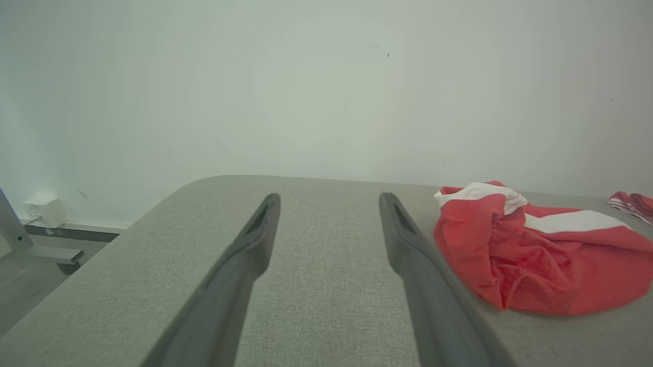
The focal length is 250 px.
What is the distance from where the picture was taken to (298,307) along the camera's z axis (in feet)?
0.773

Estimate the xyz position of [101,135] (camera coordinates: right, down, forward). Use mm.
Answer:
(-592, -112, 643)

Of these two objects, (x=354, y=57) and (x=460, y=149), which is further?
(x=460, y=149)

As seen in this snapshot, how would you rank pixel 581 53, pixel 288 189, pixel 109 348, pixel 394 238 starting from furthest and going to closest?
pixel 581 53, pixel 288 189, pixel 109 348, pixel 394 238

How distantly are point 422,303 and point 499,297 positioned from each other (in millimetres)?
224

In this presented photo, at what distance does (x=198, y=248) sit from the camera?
1.004 ft

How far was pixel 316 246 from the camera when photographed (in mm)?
306

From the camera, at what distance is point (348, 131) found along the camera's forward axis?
24.17 inches

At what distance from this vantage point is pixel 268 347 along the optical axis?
20.5 cm

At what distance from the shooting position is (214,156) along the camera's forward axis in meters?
0.655

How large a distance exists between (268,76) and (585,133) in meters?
0.794

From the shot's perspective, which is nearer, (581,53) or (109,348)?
(109,348)

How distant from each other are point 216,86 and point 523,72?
0.708 m

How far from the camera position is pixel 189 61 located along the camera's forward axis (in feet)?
1.853

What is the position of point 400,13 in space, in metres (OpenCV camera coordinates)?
(0.159, -0.345, 0.514)

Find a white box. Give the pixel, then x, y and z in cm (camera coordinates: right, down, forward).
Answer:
(45, 210), at (-84.4, 9.9, 71.2)

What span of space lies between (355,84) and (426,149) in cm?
23.9

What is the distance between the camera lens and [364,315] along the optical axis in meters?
0.229
